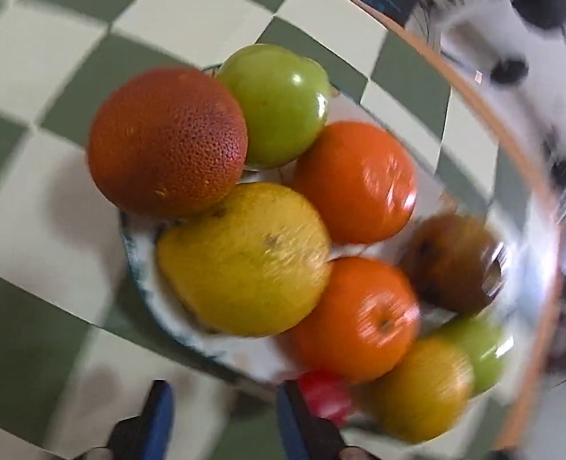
Of the tomato @ [326, 395] and the surface at [299, 25], the one farther from the camera is the surface at [299, 25].
Of the surface at [247, 52] and the surface at [263, 4], the one farther from the camera is the surface at [263, 4].
Of the surface at [244, 212] and the surface at [333, 281], the one farther from the camera is the surface at [333, 281].
The image puts the surface at [49, 116] at a depth of 0.14 metres.
The surface at [49, 242] is at a depth of 0.14 metres.
